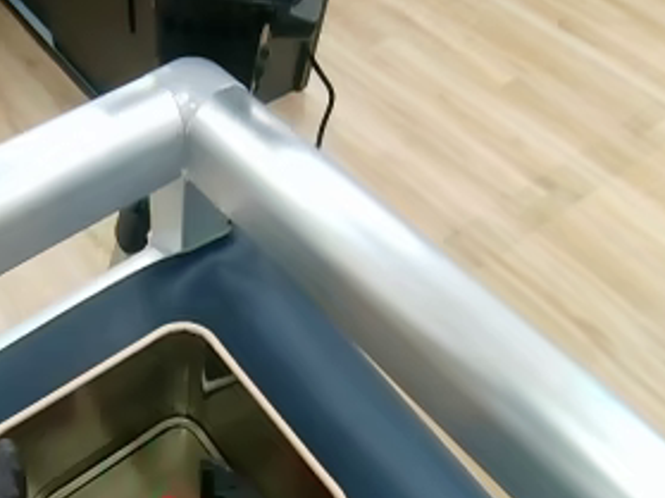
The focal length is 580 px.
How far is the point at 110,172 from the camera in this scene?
0.187 metres

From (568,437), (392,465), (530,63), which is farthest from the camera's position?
(530,63)

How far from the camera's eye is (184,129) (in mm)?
200

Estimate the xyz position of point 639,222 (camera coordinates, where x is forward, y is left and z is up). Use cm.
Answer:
(151.4, -62.6, 4.1)

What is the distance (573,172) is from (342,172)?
1.483 meters

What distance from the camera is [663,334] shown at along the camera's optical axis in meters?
1.335

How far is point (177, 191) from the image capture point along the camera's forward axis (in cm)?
23.5

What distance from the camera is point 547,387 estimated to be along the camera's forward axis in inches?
6.64

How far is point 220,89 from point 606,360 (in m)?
1.221

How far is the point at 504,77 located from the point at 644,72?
0.369m

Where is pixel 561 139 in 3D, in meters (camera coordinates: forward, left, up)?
(1.647, -0.509, 0.245)

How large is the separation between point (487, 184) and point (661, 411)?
1.858 feet

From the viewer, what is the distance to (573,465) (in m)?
0.164

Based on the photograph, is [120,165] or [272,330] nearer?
[120,165]

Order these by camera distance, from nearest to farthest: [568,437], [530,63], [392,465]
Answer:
[568,437]
[392,465]
[530,63]

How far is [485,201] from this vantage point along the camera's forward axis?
4.828ft

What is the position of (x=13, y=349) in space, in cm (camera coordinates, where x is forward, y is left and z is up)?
(23.1, 13.9, -4.3)

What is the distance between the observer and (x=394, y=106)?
162.4cm

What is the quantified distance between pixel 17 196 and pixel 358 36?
1717 mm

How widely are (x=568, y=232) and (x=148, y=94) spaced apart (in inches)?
53.90

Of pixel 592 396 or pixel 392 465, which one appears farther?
pixel 392 465

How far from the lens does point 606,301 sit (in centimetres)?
135.7

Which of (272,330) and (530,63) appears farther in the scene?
(530,63)
